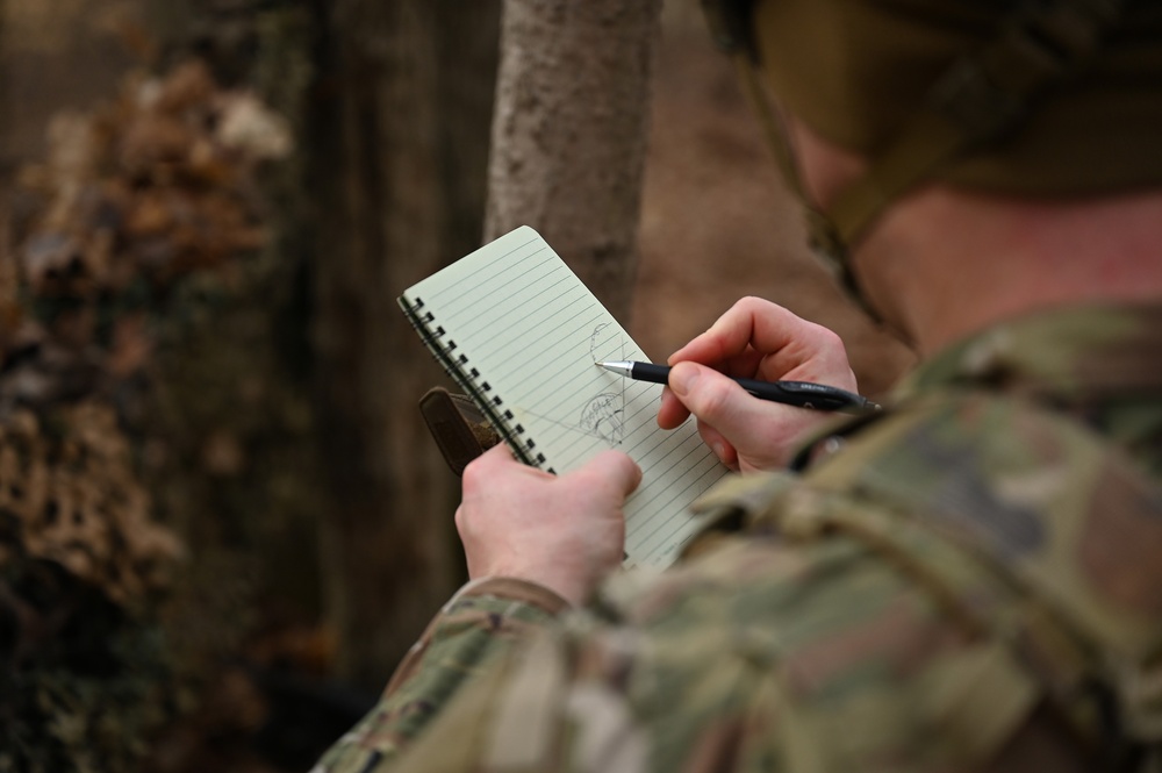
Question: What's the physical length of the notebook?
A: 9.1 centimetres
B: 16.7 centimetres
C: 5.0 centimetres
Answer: B: 16.7 centimetres

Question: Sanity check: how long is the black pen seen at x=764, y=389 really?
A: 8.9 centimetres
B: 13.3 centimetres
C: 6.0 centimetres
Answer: B: 13.3 centimetres

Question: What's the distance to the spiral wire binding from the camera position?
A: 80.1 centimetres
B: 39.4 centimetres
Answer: A: 80.1 centimetres

